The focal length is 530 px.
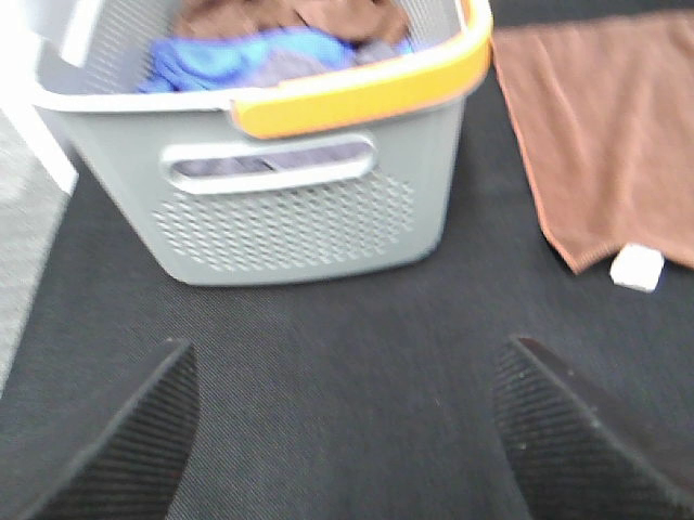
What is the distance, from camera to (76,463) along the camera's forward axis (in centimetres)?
7.1

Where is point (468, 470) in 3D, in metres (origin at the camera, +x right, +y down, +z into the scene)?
(0.077, 0.146, 0.335)

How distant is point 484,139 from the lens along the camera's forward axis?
51.3 centimetres

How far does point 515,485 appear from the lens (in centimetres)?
32.8

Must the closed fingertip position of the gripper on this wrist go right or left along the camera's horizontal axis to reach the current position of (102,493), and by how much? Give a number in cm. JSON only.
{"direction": "left", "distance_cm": 3.4}

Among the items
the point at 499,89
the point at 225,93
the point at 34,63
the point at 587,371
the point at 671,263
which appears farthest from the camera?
the point at 499,89

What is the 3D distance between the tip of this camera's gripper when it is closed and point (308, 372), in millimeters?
270

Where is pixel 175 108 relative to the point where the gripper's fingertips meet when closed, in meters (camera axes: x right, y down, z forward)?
(-0.084, -0.095, 0.147)

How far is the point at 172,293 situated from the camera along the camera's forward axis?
43.1cm

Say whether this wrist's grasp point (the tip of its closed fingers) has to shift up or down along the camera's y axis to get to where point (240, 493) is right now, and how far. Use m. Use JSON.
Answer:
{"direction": "down", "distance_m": 0.129}

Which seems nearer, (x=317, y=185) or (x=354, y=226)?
(x=317, y=185)

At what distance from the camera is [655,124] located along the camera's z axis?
19.92 inches

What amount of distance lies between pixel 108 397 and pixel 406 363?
0.309 metres

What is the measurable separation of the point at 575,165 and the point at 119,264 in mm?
405

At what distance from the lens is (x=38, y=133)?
0.574 meters

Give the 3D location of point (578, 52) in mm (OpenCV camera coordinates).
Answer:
(252, -198, 582)

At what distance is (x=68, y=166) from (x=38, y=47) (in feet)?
0.992

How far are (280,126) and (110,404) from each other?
20.6 centimetres

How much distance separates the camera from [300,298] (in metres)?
0.420

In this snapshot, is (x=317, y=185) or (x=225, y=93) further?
(x=317, y=185)

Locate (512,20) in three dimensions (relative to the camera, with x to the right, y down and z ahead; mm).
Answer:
(195, -252, 627)

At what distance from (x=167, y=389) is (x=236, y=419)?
0.284 metres

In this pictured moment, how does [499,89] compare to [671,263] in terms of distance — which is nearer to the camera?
[671,263]

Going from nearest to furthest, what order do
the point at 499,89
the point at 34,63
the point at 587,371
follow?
1. the point at 34,63
2. the point at 587,371
3. the point at 499,89

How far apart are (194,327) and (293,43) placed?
0.868 ft

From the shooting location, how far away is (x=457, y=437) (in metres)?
0.348

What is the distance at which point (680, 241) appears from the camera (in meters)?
0.425
